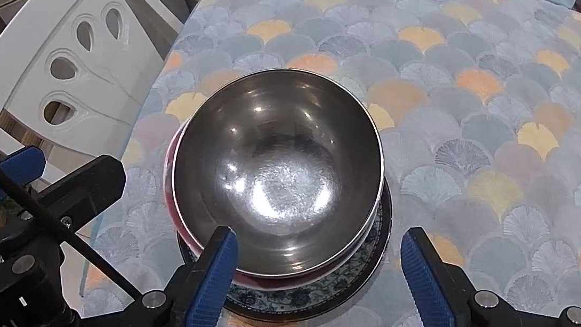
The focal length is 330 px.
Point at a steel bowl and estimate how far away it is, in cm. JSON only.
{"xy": [278, 158], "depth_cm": 19.8}
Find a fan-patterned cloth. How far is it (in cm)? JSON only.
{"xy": [526, 151], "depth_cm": 28.8}
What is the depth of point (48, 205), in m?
0.081
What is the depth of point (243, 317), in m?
0.235
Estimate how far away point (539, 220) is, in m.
0.253
